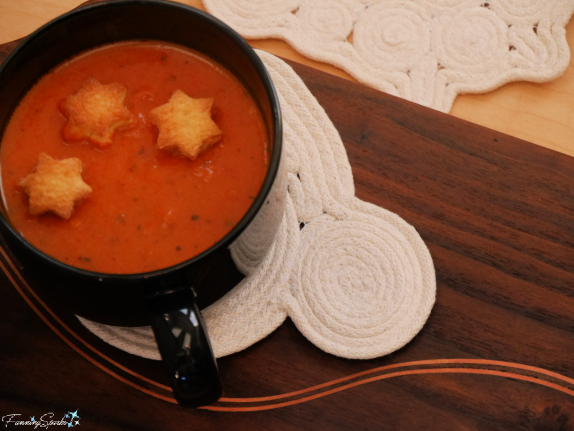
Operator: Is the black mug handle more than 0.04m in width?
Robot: no
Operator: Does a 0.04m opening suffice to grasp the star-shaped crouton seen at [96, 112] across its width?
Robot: yes
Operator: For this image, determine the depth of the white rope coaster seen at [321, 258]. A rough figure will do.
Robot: 0.39m
